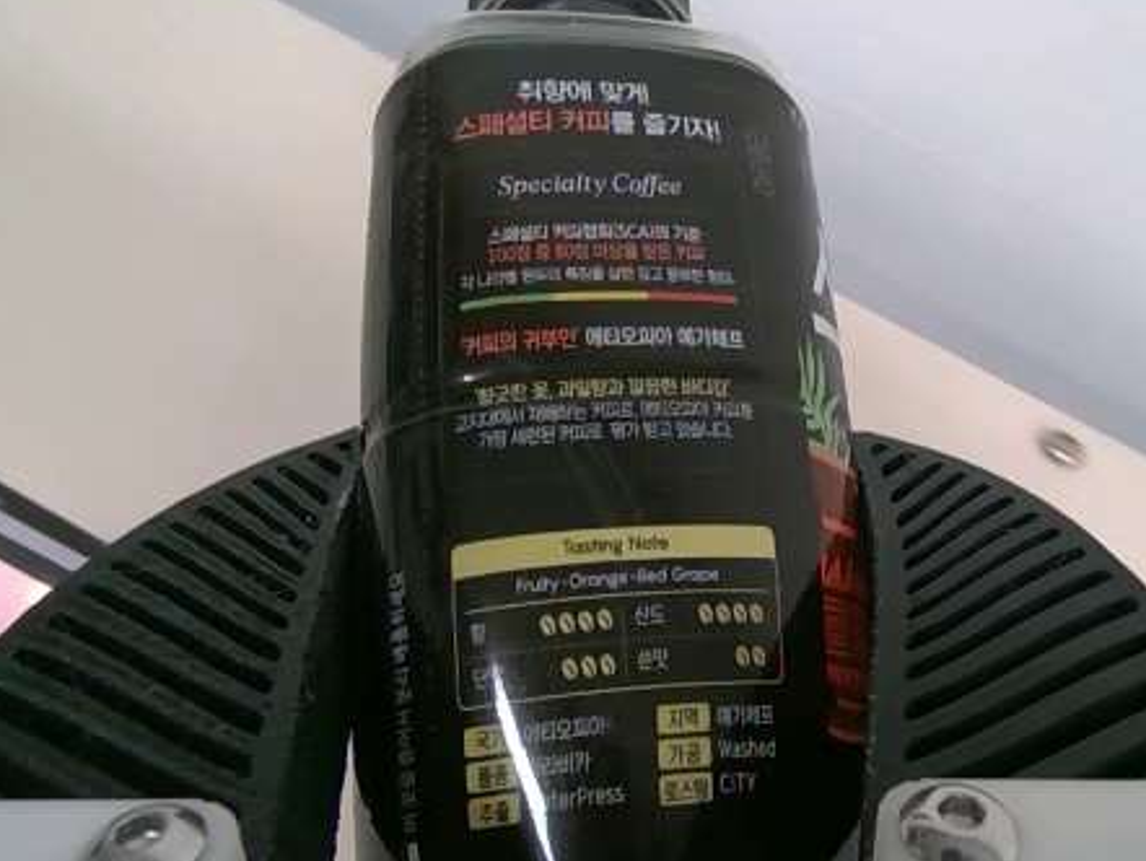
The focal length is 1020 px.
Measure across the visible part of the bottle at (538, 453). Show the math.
Physical size: about 4.9 cm
Endpoints: (367, 450), (847, 461)
Size in pixels = sqrt((847 - 367)^2 + (461 - 450)^2) = 480 px
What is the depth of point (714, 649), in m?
0.093
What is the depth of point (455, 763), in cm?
9.1
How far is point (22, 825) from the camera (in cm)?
6.2
